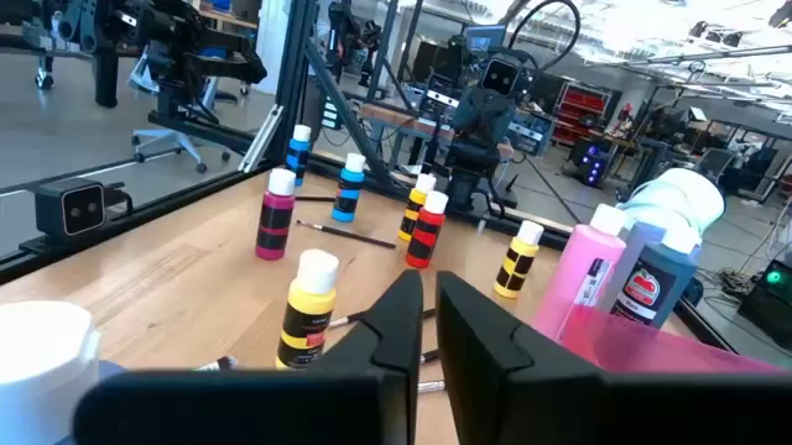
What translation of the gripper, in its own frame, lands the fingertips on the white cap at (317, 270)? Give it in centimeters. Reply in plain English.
Measured from the fingertips in gripper coordinates, the white cap at (317, 270) lies 6.3 cm to the left, 7.4 cm down and 15.0 cm forward.
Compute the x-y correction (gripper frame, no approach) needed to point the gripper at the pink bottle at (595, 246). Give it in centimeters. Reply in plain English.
The sideways and vertical offset from the gripper's axis to the pink bottle at (595, 246) is 18.0 cm to the right and 10.2 cm down.
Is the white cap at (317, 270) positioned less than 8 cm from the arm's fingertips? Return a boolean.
False
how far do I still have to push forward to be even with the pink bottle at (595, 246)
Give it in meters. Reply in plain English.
The along-axis distance from the fingertips to the pink bottle at (595, 246) works out to 0.250 m.
